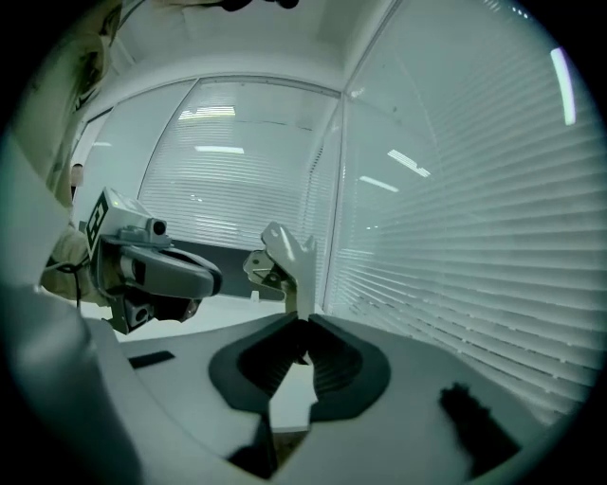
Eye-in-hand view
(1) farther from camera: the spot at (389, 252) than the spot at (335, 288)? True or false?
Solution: False
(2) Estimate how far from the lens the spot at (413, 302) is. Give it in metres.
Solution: 0.265m
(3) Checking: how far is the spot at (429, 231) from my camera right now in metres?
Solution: 0.255m
